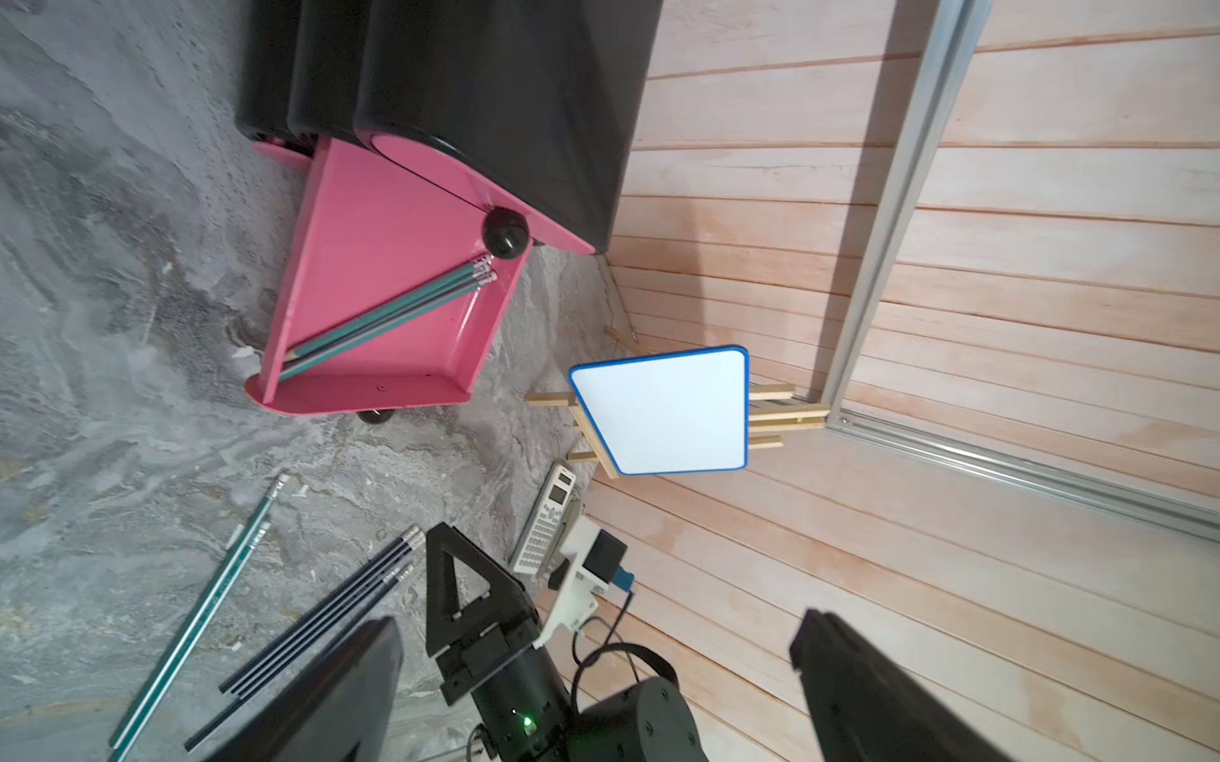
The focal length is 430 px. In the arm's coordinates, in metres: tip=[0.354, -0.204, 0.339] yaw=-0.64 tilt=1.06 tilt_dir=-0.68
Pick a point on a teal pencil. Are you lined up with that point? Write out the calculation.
Teal pencil: pixel (480, 265)
Spot straight below the gripper: (90, 343)
Gap right in the picture ≈ 0.222 m
Gap up in the picture ≈ 0.000 m
Picture right, in the arm's axes = (cos(yaw), sin(yaw)) = (cos(-0.64), sin(-0.64)) = (0.802, -0.597)
Picture up, in the arm's axes = (-sin(yaw), cos(yaw)) = (0.597, 0.802)
Move = gap right * picture right + gap up * picture up = 0.222 * (0.802, -0.597) + 0.000 * (0.597, 0.802) = (0.178, -0.133) m
New position = tip + move = (0.354, -0.204) + (0.178, -0.133) = (0.532, -0.337) m
Distance to move = sqrt(0.178^2 + (-0.133)^2) = 0.222 m
Lined up (within 0.02 m)? 0.222 >= 0.02, so no
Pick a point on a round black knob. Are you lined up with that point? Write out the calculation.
Round black knob: pixel (506, 228)
Spot straight below the gripper: (90, 343)
Gap right in the picture ≈ 0.160 m
Gap up in the picture ≈ 0.044 m
Picture right, in the arm's axes = (cos(yaw), sin(yaw)) = (cos(-0.64), sin(-0.64)) = (0.802, -0.597)
Picture up, in the arm's axes = (-sin(yaw), cos(yaw)) = (0.597, 0.802)
Move = gap right * picture right + gap up * picture up = 0.160 * (0.802, -0.597) + 0.044 * (0.597, 0.802) = (0.155, -0.060) m
New position = tip + move = (0.354, -0.204) + (0.155, -0.060) = (0.509, -0.264) m
Distance to move = sqrt(0.155^2 + (-0.060)^2) = 0.166 m
Lined up (within 0.02 m)? 0.166 >= 0.02, so no
